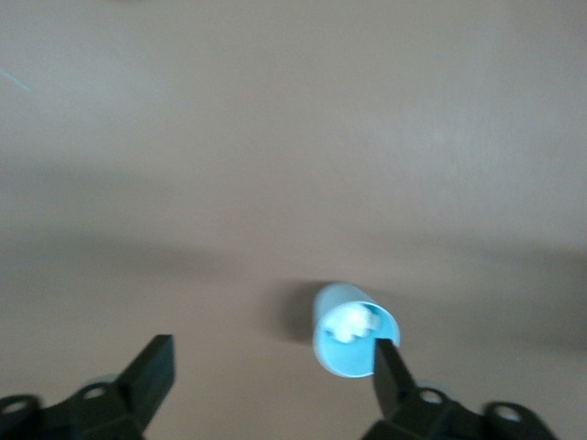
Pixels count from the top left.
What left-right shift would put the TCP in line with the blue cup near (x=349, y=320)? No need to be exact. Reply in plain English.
Measured sideways from the fingers, the position of the blue cup near (x=349, y=320) is 6 cm right.
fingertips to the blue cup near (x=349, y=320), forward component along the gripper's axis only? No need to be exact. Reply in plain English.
The blue cup near (x=349, y=320) lies ahead of the gripper tips, along the gripper axis, by 19 cm.
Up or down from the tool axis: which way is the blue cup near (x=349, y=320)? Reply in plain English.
In the gripper frame, pointing straight at the blue cup near (x=349, y=320) requires the gripper to move down.
